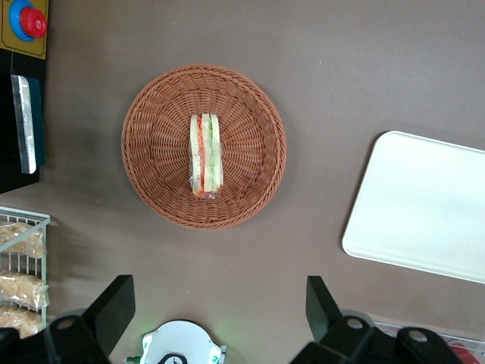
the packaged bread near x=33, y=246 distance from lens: 0.612 metres
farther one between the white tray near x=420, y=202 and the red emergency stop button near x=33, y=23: the white tray
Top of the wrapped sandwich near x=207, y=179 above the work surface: 0.124 metres
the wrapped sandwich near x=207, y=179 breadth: 0.047 metres
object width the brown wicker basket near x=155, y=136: 0.289 metres
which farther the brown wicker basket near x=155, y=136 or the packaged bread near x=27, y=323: the packaged bread
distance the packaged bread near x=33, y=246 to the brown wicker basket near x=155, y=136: 0.356 metres
